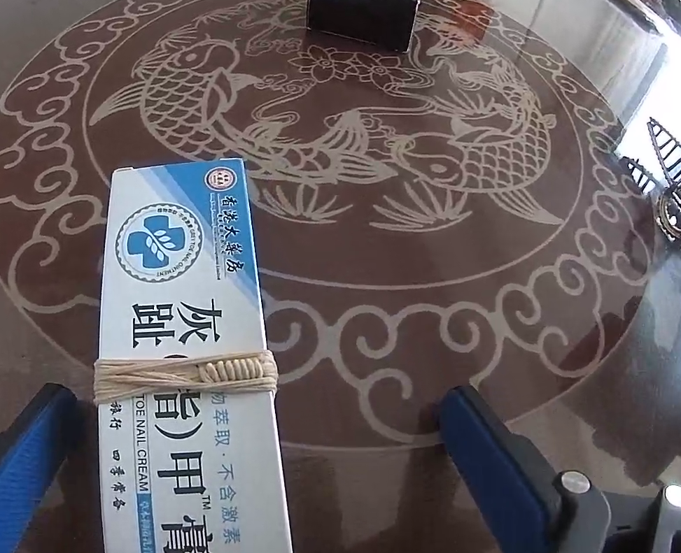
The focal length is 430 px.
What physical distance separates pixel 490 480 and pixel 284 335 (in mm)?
71

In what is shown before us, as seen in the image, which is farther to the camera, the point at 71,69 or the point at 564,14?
the point at 564,14

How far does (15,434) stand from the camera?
2.86 inches

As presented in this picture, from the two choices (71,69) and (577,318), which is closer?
(577,318)

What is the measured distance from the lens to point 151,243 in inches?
4.19

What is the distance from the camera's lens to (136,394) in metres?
0.087

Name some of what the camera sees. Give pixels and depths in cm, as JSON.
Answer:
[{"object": "round dark table", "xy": [512, 12], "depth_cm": 28.6}, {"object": "toe nail cream box", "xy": [190, 411], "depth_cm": 8.8}]

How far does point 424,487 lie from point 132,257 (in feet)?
0.335

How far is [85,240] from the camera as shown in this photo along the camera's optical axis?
0.423 feet

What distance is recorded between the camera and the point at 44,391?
9.2 centimetres

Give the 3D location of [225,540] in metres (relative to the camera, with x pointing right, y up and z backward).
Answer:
(-0.021, -0.055, -0.075)

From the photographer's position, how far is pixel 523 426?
0.405 ft

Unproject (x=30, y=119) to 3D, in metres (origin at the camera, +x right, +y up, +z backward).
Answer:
(-0.141, 0.075, -0.153)

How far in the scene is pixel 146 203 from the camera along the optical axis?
0.368 feet

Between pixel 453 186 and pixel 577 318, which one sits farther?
pixel 453 186

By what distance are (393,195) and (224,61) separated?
11.0cm

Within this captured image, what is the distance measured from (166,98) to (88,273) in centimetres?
9.2

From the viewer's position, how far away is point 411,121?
0.184m
